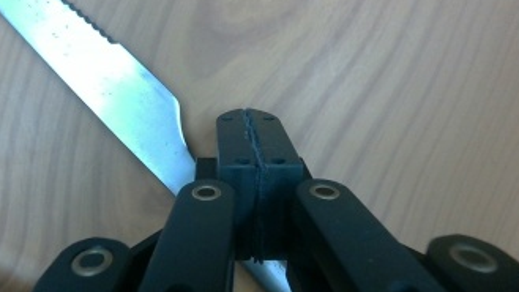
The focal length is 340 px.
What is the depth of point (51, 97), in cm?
10.7
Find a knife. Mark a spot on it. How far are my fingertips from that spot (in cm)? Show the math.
Where the fingertips would meet: pixel (251, 159), depth: about 11.2 cm
Knife: pixel (106, 82), depth: about 10.8 cm
Forward = object depth - fingertip depth = 10.8 - 11.2 = -0.4 cm
Right of the fingertips: about -4.6 cm
Down from the fingertips: about -2.4 cm
Straight-line distance = sqrt(forward^2 + right^2 + down^2) = sqrt((-0.4)^2 + (-4.6)^2 + (-2.4)^2) = 5.2 cm
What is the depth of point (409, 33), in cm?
11.7
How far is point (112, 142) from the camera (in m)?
0.109
